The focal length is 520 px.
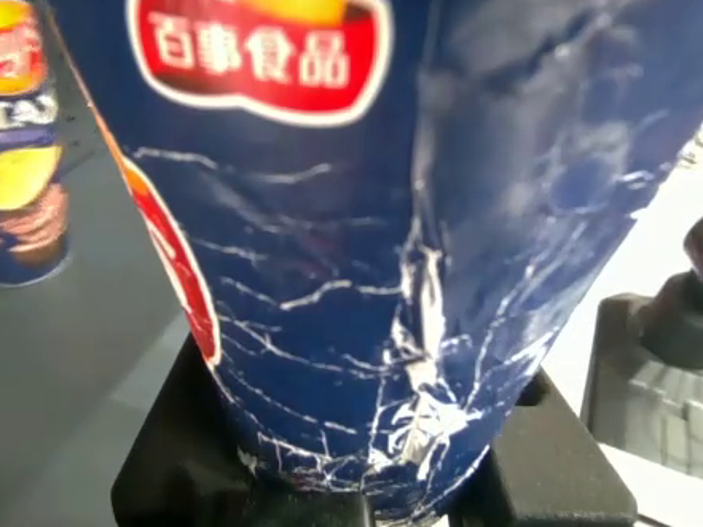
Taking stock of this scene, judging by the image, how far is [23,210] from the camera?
0.28 meters

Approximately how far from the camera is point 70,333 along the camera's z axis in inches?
12.04

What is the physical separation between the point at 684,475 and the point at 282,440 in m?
0.52

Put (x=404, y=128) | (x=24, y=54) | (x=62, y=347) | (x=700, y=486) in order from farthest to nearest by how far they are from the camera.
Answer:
(x=700, y=486) > (x=62, y=347) > (x=24, y=54) > (x=404, y=128)

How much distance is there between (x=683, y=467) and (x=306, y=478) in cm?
51.1

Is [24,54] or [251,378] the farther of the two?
[24,54]

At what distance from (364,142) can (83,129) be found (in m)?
0.44

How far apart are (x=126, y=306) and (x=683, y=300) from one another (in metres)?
0.48

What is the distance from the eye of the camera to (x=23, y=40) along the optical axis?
227 mm

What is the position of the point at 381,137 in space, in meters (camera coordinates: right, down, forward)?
(0.002, -0.009, 0.038)

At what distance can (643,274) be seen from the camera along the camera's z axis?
0.64 metres

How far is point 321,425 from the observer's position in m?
0.06

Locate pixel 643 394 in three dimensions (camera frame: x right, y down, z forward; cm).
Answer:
(27.2, 12.3, 51.3)

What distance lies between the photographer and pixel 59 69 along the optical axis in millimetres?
356

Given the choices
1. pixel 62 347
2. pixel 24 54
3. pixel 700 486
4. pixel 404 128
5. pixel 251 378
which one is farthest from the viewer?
pixel 700 486

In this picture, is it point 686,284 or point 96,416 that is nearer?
point 96,416

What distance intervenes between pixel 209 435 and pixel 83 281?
30.3cm

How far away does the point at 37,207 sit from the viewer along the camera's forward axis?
0.29 m

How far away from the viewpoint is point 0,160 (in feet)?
0.83

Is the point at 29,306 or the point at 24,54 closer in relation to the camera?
the point at 24,54

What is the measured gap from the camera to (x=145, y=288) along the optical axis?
0.34m

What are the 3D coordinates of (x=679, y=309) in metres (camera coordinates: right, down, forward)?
(0.300, 0.043, 0.508)
